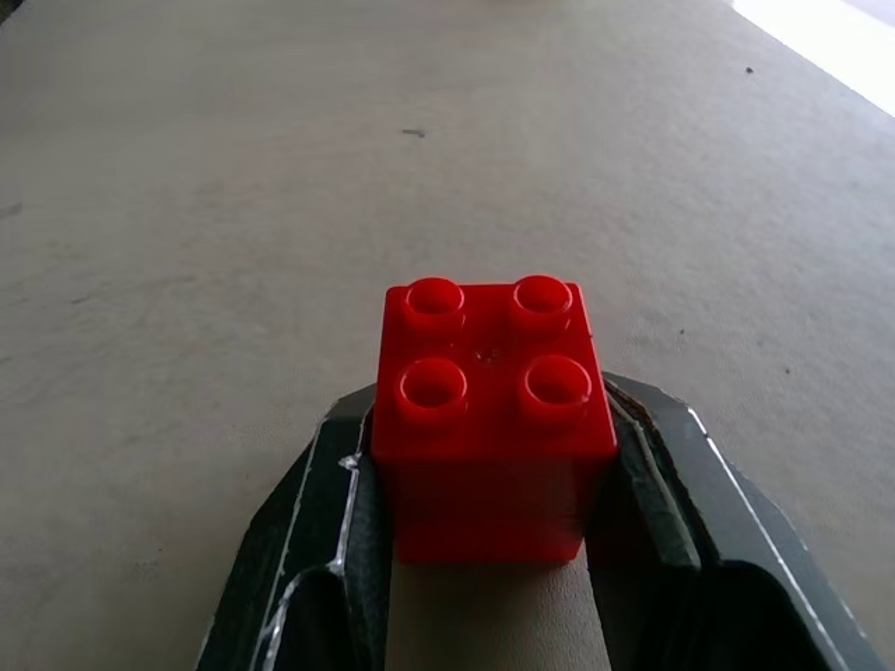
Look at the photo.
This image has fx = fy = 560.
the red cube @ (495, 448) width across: 3 cm
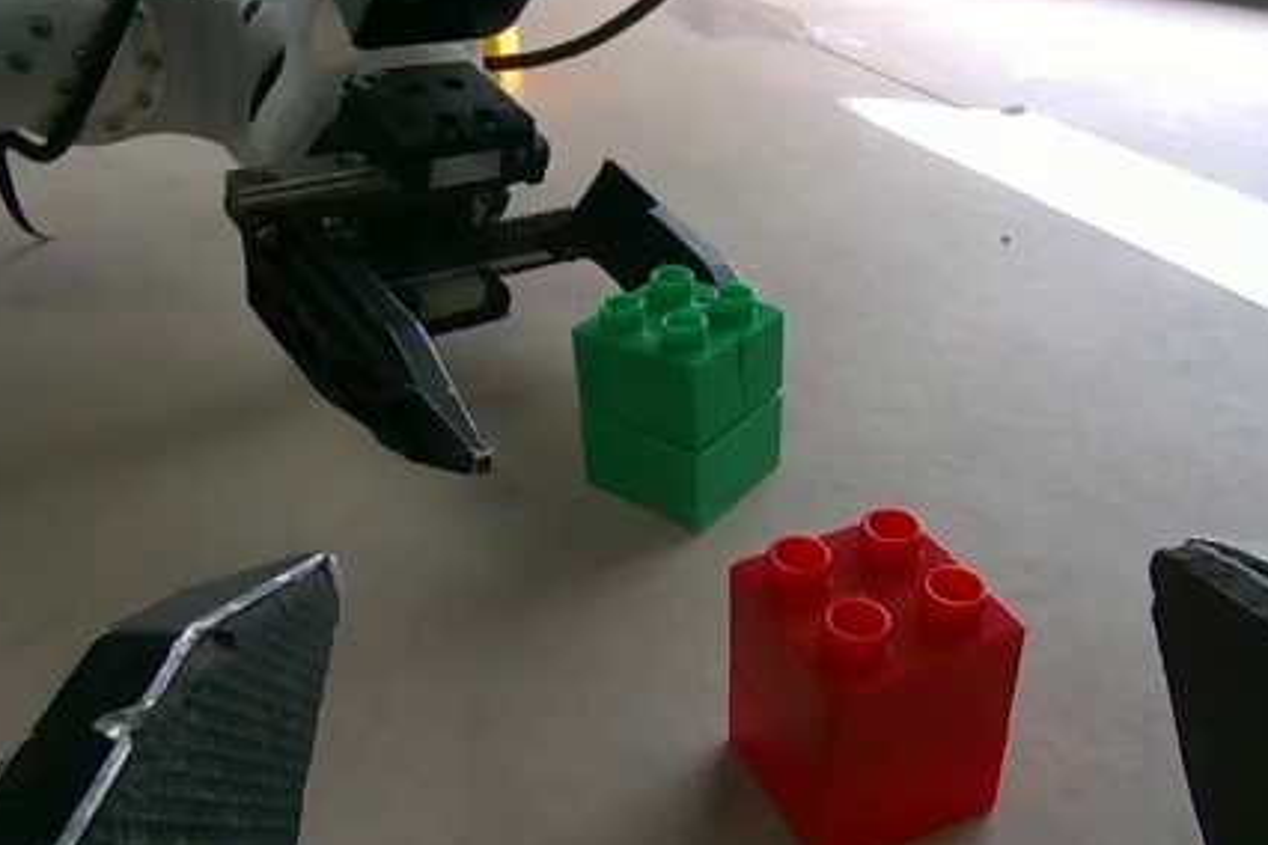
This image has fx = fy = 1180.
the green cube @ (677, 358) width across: 4 cm
